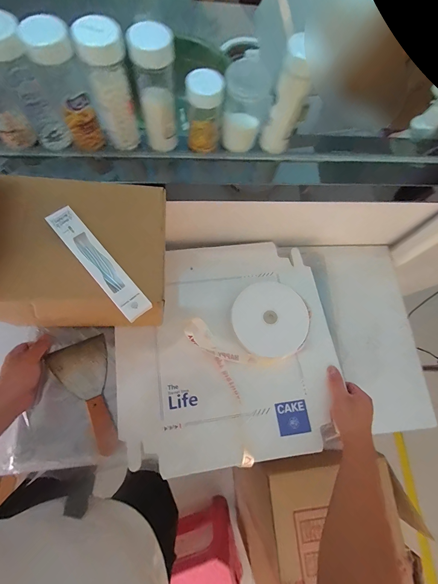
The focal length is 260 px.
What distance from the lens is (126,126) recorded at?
345mm

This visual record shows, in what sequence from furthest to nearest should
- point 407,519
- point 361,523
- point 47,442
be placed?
point 407,519 → point 47,442 → point 361,523

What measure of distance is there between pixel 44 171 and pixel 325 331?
0.527 metres

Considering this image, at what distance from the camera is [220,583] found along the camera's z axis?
0.814m

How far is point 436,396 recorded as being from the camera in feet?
4.865

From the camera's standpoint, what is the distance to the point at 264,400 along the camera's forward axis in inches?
18.02

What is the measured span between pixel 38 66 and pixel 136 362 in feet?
1.347

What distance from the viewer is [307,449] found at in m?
0.436

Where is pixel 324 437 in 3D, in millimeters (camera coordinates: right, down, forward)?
(179, 248, 443)

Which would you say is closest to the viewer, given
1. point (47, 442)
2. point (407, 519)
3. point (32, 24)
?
point (32, 24)

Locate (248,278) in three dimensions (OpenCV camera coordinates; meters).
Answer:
(0.060, -0.027, 0.532)

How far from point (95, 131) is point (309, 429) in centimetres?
56.1

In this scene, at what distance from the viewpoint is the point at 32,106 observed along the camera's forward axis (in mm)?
316

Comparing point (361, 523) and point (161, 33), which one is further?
point (361, 523)

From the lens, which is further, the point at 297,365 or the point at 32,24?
the point at 297,365

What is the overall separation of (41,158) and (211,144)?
0.792 ft

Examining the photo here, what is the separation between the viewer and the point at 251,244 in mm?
556

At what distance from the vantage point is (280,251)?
1.841 feet

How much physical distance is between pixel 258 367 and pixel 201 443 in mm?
156

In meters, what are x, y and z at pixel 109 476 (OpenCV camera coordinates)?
(-0.187, 0.313, 0.442)

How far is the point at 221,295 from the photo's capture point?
0.513 m

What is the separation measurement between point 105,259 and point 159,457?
0.328 meters

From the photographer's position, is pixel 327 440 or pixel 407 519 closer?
pixel 327 440
